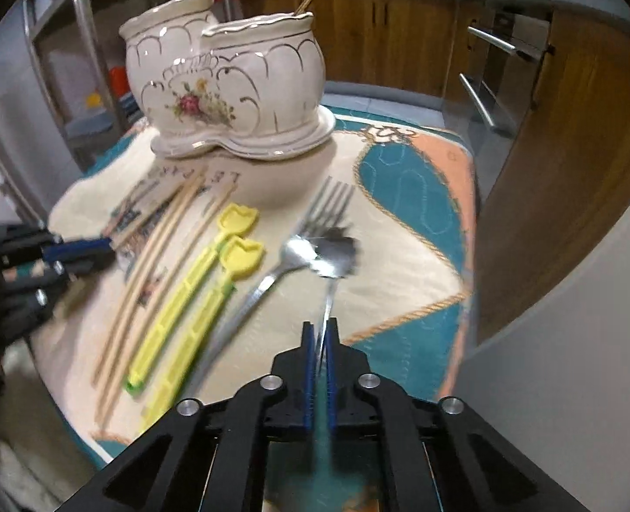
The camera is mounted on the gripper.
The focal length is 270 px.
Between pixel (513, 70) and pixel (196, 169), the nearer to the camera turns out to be pixel (196, 169).
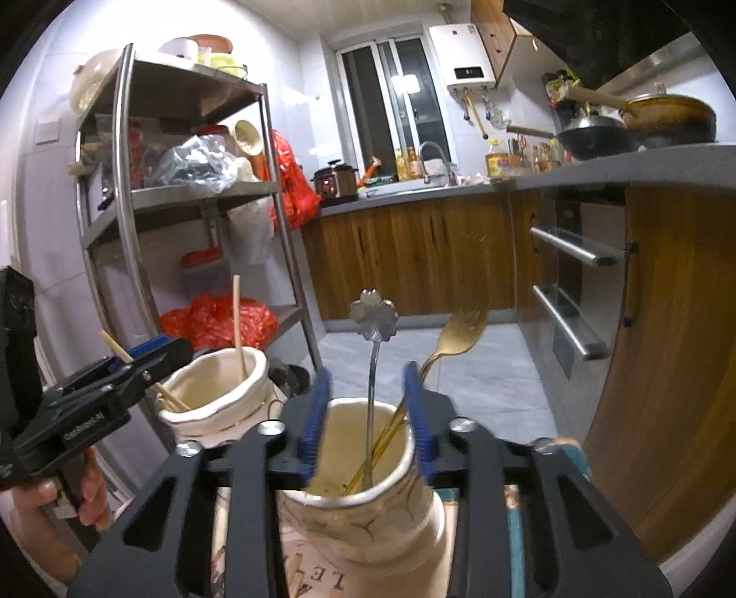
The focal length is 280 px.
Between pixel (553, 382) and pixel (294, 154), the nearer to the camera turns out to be pixel (553, 382).
